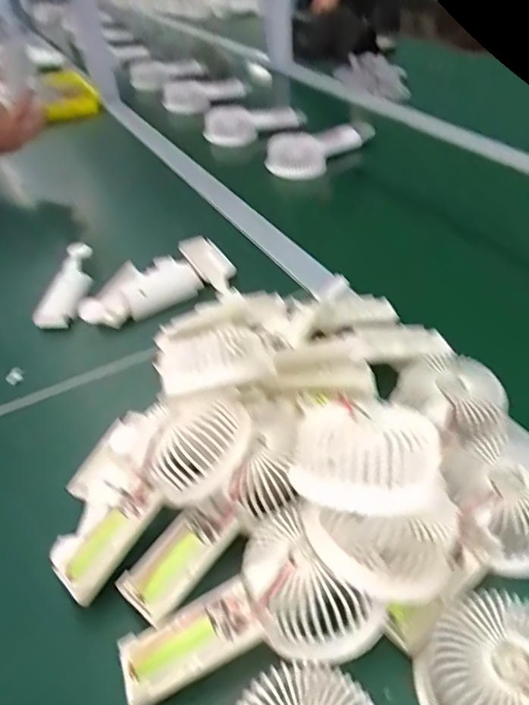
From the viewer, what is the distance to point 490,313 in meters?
1.182

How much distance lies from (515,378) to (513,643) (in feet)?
3.181

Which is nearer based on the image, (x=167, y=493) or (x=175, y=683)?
(x=175, y=683)

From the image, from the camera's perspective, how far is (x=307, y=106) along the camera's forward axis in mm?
1515

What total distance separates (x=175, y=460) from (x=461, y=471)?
0.646 ft

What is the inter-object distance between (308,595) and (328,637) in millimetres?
25

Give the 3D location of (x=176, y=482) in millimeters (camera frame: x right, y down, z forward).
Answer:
(-61, 89, 375)

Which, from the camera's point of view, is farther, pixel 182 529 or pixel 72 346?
pixel 72 346

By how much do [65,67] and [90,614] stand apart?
119.3cm

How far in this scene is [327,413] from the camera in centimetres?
33.8

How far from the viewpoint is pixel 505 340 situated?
3.867ft

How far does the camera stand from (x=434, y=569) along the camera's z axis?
31.7 cm

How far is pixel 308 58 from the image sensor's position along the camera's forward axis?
1395mm

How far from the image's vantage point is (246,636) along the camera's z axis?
0.314 m

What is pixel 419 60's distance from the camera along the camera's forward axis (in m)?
1.939

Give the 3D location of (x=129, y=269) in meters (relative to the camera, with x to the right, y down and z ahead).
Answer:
(-0.156, -0.096, 0.631)

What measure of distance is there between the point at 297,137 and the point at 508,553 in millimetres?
683

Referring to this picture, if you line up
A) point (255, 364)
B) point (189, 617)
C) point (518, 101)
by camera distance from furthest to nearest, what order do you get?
point (518, 101) → point (255, 364) → point (189, 617)

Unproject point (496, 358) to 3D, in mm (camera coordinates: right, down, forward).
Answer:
(508, 12, 1194)

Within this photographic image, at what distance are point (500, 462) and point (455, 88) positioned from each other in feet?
6.892

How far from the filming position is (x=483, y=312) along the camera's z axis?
1192mm

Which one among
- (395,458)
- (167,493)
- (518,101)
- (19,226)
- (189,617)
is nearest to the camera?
(395,458)

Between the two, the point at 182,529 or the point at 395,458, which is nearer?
the point at 395,458
